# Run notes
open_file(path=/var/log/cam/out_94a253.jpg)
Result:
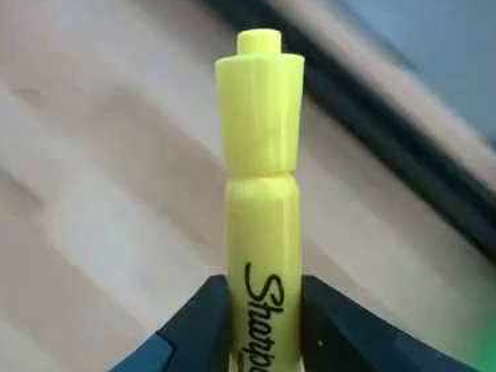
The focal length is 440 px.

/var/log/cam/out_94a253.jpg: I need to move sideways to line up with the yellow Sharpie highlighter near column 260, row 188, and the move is 0.4 cm left.
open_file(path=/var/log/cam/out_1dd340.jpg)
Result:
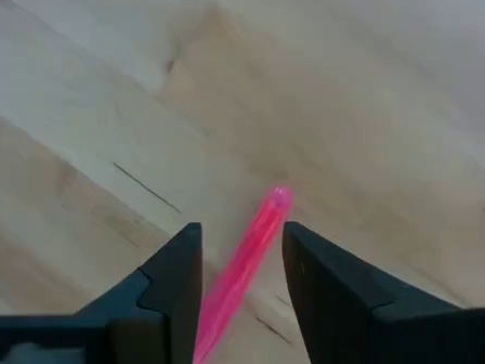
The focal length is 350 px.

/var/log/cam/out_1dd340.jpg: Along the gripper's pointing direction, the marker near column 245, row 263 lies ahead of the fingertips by 2.8 cm.
